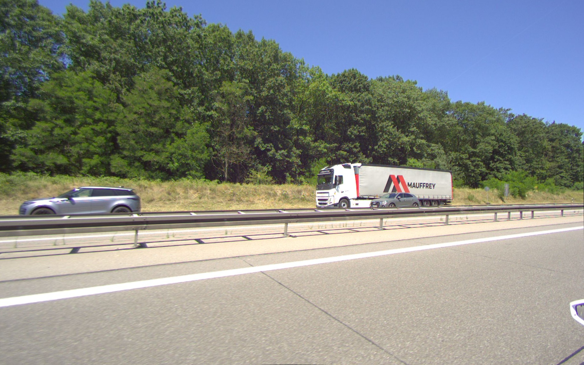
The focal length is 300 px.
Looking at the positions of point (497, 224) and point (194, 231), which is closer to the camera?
point (194, 231)

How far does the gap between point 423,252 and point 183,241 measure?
5.74 metres

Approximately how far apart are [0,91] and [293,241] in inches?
1781

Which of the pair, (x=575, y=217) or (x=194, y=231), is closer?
(x=194, y=231)

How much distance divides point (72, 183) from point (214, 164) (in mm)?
25625

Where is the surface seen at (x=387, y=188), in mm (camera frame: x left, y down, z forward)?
(-8619, 365, 27686)

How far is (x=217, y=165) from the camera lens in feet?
161

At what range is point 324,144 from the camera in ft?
175

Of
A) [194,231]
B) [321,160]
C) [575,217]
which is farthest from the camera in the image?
[321,160]

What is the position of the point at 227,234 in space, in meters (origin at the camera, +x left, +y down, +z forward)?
(1.93, 1.40, 8.75)

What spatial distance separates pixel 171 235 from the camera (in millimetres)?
8278

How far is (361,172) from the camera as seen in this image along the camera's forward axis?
26276mm

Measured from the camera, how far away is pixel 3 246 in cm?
654

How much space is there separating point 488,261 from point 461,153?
75.9 metres

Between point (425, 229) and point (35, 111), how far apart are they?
41.1 m

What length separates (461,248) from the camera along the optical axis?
725cm

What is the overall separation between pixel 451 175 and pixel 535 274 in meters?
31.0

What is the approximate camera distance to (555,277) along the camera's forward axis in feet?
16.5

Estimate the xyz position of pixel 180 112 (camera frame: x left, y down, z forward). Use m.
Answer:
(13.32, -8.07, 35.01)

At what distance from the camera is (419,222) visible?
40.4 feet

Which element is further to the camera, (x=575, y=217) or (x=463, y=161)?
(x=463, y=161)

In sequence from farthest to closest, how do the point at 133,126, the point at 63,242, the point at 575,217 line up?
the point at 133,126, the point at 575,217, the point at 63,242

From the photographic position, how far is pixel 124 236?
8.29 metres
